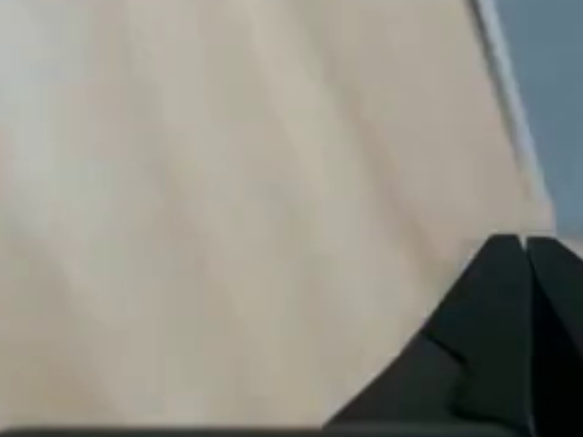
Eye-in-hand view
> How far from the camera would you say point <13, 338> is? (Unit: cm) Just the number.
19.4
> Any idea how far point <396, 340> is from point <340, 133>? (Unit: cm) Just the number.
6.5
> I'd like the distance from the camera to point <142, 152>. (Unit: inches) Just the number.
8.4
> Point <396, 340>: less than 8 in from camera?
no
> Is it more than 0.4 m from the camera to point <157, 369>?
no
